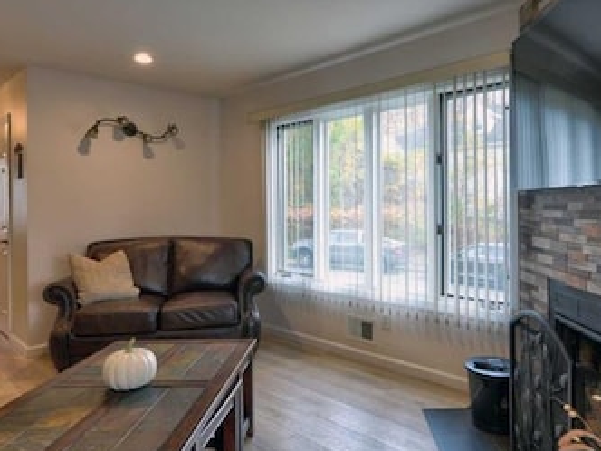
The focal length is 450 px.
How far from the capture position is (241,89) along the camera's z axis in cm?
468

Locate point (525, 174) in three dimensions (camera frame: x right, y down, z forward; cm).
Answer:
(118, -26, 222)

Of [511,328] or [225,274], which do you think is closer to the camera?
[511,328]

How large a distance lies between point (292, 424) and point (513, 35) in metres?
2.61

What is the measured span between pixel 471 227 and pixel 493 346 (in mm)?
767

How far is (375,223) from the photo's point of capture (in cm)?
338

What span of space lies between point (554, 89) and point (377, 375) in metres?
2.30

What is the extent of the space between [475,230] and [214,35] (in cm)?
222

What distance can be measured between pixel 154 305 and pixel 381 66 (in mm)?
2510

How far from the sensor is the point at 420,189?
307 centimetres

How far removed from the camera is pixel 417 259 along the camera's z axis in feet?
10.2

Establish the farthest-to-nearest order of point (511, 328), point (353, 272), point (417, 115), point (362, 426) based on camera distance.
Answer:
point (353, 272)
point (417, 115)
point (362, 426)
point (511, 328)

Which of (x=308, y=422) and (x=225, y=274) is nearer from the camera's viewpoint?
(x=308, y=422)

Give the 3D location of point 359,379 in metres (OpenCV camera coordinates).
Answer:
(0.45, 1.09, 3.25)

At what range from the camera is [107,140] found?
173 inches

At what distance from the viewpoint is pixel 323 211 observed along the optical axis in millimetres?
3879

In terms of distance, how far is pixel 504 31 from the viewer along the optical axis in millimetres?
2569

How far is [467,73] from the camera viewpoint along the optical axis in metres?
2.68

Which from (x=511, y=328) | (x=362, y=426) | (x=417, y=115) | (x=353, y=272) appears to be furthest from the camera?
(x=353, y=272)

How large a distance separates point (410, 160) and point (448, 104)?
0.46 meters

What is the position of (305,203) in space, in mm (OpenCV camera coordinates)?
(71, -201, 4054)

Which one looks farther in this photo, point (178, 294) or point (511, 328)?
point (178, 294)

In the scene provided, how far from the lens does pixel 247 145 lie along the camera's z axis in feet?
15.3
